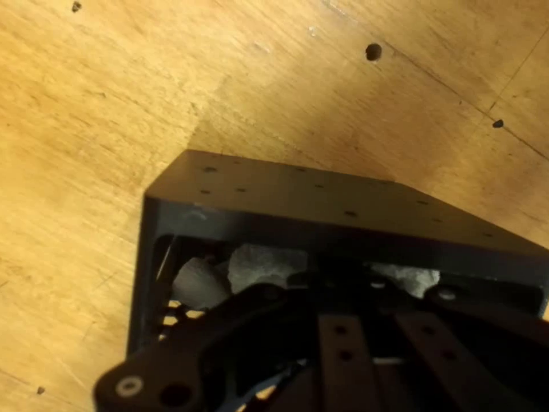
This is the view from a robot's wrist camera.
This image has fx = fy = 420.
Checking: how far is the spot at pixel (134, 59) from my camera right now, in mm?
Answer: Approximately 233 millimeters.
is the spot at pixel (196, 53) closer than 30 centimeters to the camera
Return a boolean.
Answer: True
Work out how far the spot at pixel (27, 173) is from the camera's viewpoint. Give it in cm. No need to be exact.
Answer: Approximately 24 centimeters.
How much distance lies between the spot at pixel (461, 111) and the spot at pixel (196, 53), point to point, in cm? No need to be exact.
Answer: Approximately 16 centimeters.
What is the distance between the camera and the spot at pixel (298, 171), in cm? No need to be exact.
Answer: Approximately 24 centimeters.
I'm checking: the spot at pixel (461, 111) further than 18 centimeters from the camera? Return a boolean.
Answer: True
